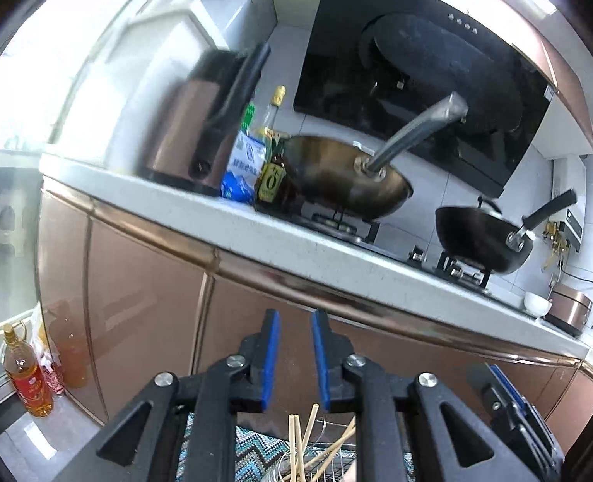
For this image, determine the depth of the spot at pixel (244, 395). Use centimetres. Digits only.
6.5
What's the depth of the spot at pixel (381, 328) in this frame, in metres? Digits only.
0.270
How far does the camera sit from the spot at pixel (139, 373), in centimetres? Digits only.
31.6
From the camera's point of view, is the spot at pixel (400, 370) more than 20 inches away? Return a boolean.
false
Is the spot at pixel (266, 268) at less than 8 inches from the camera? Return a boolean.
false
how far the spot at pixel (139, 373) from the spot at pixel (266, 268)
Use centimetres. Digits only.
33.3
